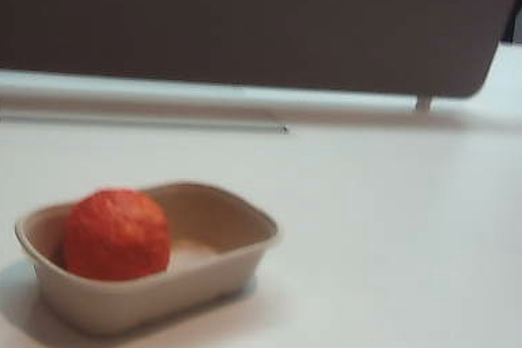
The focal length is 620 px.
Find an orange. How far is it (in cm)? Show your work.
Pixel: (117, 234)
Opposite edges: (64, 235), (169, 235)
Size in pixels = 169 - 64 = 105 px
Real size ≈ 6.7 cm
Distance = focal length × real size / size in pixels = 620 × 6.7 / 105 = 39.6 cm
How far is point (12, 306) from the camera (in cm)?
40.6
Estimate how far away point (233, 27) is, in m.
0.865
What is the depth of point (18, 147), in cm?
65.0
